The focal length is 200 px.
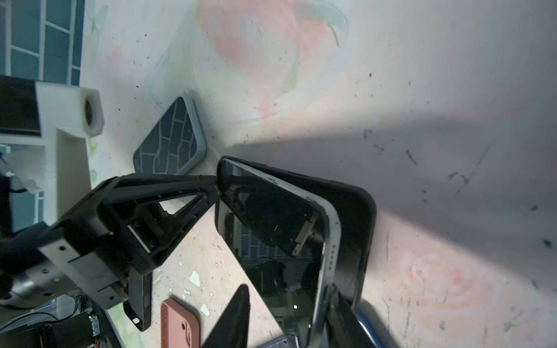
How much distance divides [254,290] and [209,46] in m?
0.24

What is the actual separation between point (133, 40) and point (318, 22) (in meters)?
0.30

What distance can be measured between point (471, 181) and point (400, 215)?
1.57 inches

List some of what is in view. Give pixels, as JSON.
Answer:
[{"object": "black case", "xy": [358, 217]}]

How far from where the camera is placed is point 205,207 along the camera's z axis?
0.18 metres

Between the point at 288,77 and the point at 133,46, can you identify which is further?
the point at 133,46

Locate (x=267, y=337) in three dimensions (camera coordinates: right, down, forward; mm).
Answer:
(-16, 138, 186)

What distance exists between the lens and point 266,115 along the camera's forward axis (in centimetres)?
17.6

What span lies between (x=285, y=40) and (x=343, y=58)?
55 millimetres

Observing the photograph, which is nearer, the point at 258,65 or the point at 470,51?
the point at 470,51

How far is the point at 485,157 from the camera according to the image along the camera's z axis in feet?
0.35

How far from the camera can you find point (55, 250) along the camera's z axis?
11.5 cm

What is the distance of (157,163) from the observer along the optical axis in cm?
25.2

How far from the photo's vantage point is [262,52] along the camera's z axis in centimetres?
17.6

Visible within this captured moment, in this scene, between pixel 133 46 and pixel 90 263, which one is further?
pixel 133 46

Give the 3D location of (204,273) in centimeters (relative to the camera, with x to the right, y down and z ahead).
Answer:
(-9.3, 10.1, 23.0)

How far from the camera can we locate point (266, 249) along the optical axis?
0.12 meters

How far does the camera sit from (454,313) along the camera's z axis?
0.12 m
